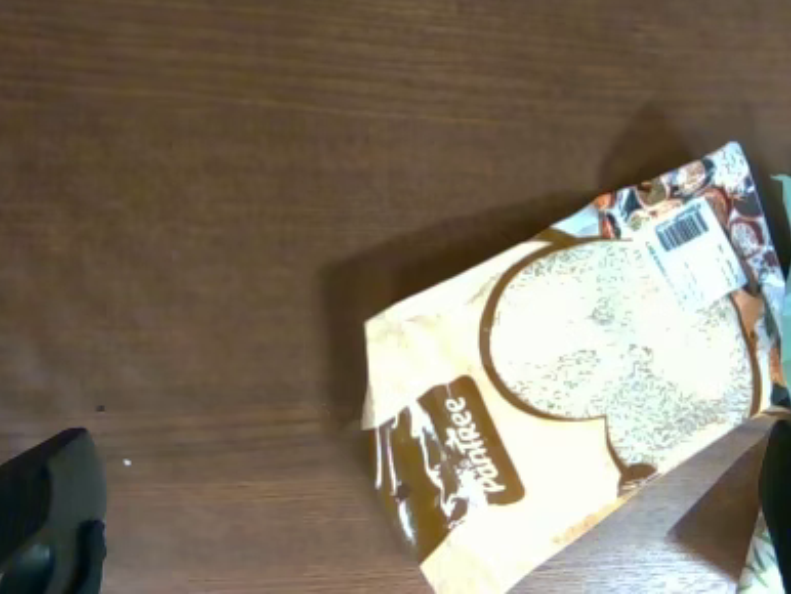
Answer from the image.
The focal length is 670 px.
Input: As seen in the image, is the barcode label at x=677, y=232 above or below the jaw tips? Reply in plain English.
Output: The barcode label at x=677, y=232 appears above the jaw tips in the image.
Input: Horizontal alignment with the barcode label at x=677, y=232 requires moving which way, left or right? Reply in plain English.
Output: The side of the gripper that the barcode label at x=677, y=232 is on is the right.
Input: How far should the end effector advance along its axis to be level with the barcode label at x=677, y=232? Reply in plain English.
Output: The gripper's remaining advance to be level with the barcode label at x=677, y=232 is 227 mm.
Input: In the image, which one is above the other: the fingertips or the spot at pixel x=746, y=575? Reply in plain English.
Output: In the image, the fingertips are above the spot at pixel x=746, y=575.
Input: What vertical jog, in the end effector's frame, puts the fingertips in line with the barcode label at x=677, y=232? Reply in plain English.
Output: For the arm to point straight at the barcode label at x=677, y=232, its up/down shift in the tool frame is 77 mm down.
